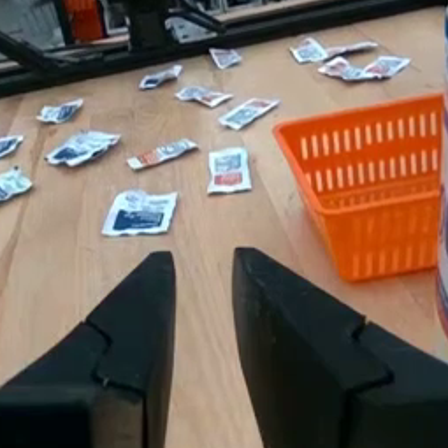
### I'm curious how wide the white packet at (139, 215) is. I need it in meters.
0.047 meters

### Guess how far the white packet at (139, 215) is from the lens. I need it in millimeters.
415 millimeters

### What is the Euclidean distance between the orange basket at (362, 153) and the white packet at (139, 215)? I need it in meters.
0.158 meters

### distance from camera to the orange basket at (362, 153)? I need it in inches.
14.7 inches

